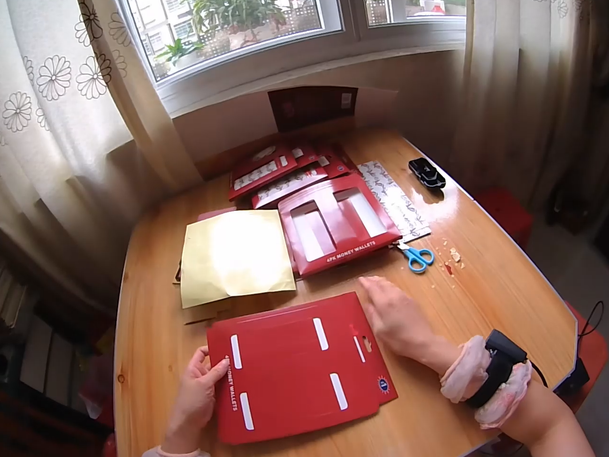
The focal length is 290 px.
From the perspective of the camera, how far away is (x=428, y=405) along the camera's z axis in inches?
12.71

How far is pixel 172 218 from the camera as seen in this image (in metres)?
0.757

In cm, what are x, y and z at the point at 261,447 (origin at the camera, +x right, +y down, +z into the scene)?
(-6.4, 31.3, 32.7)

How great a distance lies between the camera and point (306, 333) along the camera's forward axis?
16.99 inches

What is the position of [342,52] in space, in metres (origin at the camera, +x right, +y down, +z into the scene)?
(0.112, -0.533, 0.766)

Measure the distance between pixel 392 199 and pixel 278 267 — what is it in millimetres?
290

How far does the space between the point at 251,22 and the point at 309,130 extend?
0.516m

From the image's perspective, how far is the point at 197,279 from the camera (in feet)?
1.657

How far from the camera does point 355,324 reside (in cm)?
43.8

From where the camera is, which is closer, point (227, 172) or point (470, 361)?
point (470, 361)

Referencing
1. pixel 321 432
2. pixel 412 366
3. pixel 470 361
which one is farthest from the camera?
pixel 412 366

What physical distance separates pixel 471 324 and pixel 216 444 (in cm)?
43.9

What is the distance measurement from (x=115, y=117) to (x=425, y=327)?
2.794 ft

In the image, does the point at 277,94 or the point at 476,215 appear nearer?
the point at 476,215

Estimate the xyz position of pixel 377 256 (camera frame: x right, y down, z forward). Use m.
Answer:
(0.136, 0.053, 0.528)

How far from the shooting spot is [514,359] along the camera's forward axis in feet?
0.959

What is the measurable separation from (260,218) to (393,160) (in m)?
0.378

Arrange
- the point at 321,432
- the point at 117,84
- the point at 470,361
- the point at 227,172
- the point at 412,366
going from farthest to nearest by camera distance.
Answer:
the point at 227,172 → the point at 117,84 → the point at 412,366 → the point at 321,432 → the point at 470,361

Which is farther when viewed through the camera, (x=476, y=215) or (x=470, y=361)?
(x=476, y=215)

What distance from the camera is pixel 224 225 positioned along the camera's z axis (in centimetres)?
61.1

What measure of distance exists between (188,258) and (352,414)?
0.410m

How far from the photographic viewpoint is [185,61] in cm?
98.5

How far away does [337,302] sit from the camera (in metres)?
0.470
